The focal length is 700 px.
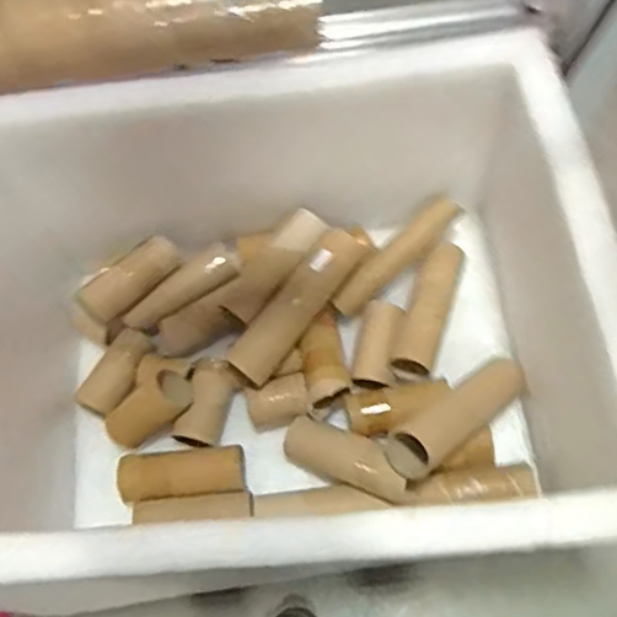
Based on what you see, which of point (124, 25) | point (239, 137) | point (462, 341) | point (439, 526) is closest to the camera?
point (124, 25)

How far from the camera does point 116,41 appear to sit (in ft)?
2.11

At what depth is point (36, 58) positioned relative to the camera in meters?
0.66

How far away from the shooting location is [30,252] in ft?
3.69

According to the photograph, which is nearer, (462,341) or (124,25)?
(124,25)

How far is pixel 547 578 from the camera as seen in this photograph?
47.93 inches

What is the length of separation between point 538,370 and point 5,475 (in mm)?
919

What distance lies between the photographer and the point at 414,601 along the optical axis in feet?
4.07

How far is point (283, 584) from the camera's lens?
1266 mm

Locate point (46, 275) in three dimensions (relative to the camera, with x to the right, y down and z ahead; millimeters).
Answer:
(-417, -51, 1141)

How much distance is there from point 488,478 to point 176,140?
2.498ft

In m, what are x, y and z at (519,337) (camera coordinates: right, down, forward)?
(0.405, 0.056, 1.318)

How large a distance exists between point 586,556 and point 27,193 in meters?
1.12

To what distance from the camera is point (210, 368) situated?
1285mm

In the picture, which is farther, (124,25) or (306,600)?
(306,600)

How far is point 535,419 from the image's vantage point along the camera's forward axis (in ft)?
4.29

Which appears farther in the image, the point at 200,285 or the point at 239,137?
the point at 200,285

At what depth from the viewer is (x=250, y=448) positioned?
1253mm

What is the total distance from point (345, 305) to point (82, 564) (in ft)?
2.25

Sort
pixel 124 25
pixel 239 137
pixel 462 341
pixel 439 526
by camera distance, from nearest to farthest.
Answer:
pixel 124 25
pixel 439 526
pixel 239 137
pixel 462 341

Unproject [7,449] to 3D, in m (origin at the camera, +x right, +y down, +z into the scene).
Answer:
(-0.392, 0.185, 0.930)

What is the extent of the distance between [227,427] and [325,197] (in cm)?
51.8

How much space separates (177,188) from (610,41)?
29.89 inches
